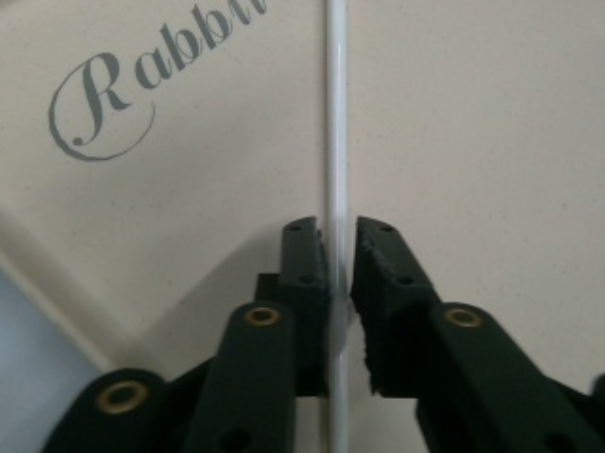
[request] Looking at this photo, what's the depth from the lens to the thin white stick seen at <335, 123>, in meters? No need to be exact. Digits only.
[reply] 0.13
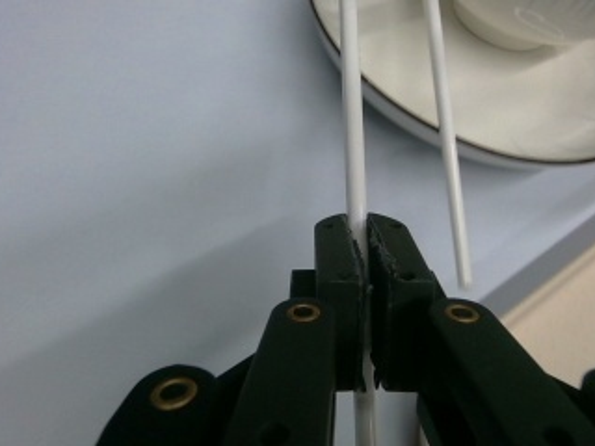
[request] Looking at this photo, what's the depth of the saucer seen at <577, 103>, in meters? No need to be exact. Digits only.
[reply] 0.19
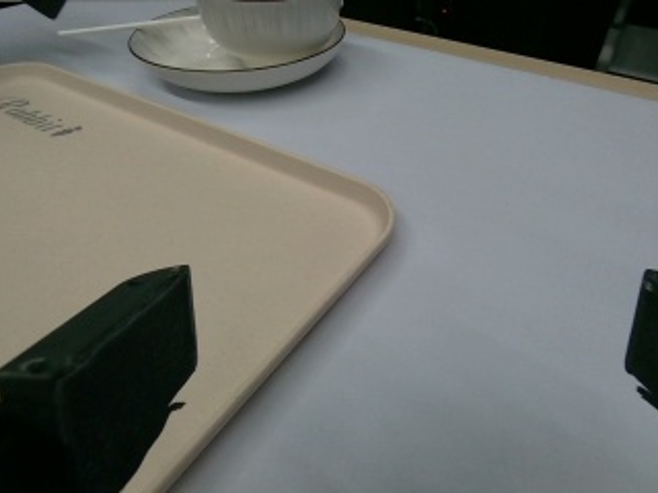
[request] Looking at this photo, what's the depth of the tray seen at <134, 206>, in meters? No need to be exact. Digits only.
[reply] 0.26
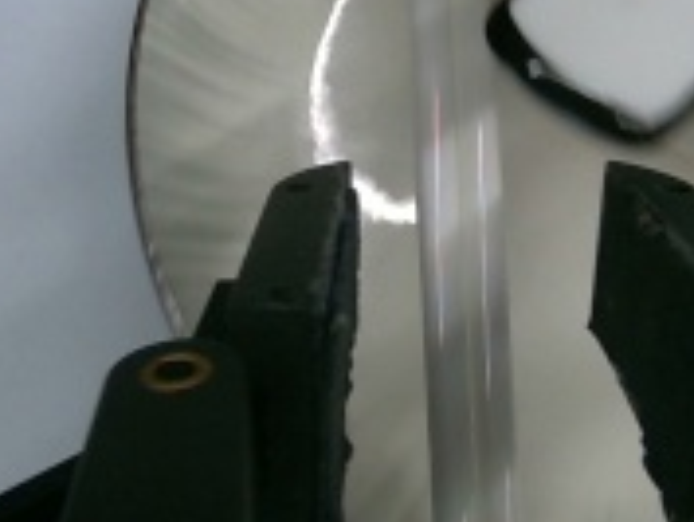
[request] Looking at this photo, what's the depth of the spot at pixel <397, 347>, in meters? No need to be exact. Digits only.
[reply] 0.13
